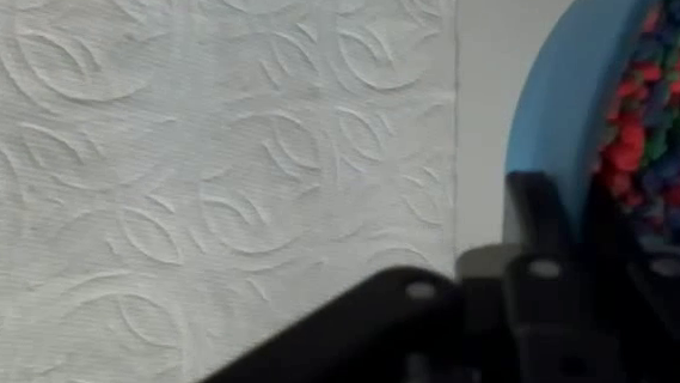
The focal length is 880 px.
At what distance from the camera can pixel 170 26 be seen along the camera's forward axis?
269 millimetres

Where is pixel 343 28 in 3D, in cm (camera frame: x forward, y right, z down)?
(30.0, 0.1, -5.6)

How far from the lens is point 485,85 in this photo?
0.337 metres

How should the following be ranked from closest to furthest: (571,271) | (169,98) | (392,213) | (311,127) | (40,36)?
1. (571,271)
2. (40,36)
3. (169,98)
4. (311,127)
5. (392,213)

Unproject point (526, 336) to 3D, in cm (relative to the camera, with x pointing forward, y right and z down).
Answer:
(10.3, 2.2, 1.7)

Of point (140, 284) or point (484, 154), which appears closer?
point (140, 284)

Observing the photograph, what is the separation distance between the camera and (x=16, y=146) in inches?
9.92

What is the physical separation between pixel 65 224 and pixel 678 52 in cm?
17.6

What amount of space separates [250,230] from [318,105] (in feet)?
0.157

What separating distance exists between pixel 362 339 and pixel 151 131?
0.176 m

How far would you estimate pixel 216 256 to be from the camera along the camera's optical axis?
0.287 meters

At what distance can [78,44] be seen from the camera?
257 millimetres

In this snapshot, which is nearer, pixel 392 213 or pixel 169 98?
pixel 169 98

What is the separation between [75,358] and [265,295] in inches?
2.46

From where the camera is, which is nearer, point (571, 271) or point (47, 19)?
point (571, 271)

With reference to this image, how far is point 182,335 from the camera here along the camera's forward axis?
0.285m

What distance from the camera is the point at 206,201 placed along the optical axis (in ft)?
0.928

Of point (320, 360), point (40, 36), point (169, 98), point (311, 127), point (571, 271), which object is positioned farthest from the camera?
point (311, 127)

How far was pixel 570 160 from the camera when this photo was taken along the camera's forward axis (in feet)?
0.498

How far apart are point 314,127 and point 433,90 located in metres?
0.052

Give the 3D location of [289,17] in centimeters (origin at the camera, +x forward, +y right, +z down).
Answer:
(28.9, -1.6, -5.8)

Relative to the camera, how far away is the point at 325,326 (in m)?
0.113

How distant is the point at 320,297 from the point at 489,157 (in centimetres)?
8.9
